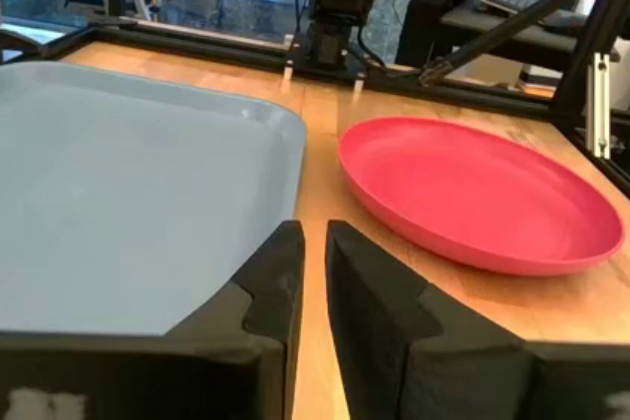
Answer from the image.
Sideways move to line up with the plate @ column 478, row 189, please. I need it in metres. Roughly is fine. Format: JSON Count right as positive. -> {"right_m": 0.20}
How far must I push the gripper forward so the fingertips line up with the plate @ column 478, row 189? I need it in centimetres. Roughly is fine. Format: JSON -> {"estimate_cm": 34}
